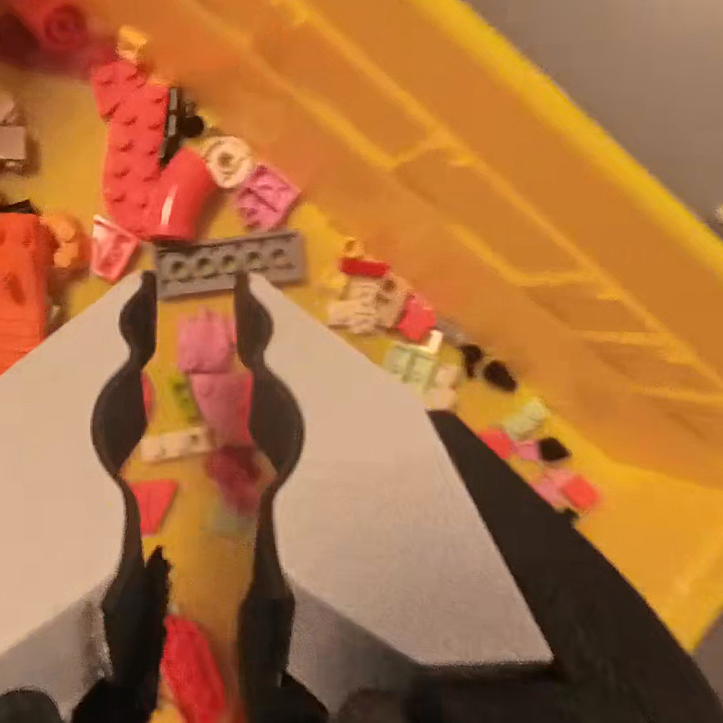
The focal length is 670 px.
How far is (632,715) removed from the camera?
68mm

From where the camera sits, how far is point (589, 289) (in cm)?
17.3

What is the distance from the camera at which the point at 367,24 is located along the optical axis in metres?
0.136

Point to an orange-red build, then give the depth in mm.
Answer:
(3, 286), 171 mm

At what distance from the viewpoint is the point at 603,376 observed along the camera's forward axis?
20.9 centimetres

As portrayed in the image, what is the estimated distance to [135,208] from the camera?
0.645ft

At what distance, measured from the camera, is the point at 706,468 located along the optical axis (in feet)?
0.734

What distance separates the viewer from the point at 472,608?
74 millimetres

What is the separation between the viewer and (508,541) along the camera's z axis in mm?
83
